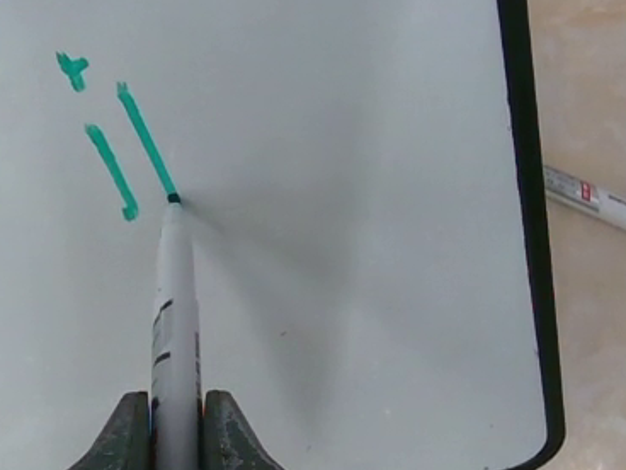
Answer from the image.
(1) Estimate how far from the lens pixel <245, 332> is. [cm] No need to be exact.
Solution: 21 cm
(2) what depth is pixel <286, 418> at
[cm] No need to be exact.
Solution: 24 cm
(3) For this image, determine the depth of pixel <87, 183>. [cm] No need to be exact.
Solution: 18 cm
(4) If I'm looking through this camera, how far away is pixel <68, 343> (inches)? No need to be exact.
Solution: 8 in
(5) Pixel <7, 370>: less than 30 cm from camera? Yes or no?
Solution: yes
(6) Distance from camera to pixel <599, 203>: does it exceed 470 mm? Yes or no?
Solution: no
